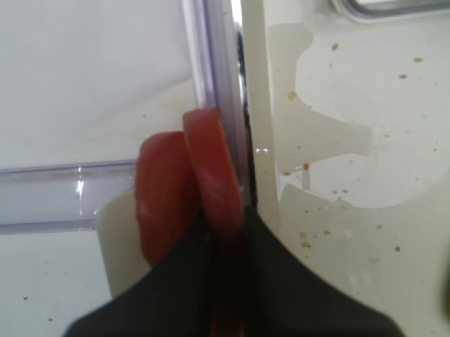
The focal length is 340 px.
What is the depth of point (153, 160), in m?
0.112
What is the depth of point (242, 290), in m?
0.104
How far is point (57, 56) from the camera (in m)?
0.155
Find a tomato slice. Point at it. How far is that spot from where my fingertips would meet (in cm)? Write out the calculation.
Where the fingertips would meet: at (228, 231), depth: about 12.1 cm
Tomato slice: at (222, 203), depth: about 10.2 cm
Forward = object depth - fingertip depth = 10.2 - 12.1 = -1.9 cm
Right of the fingertips: about -0.2 cm
Down from the fingertips: about -1.3 cm
Total distance = sqrt(forward^2 + right^2 + down^2) = sqrt((-1.9)^2 + (-0.2)^2 + (-1.3)^2) = 2.3 cm
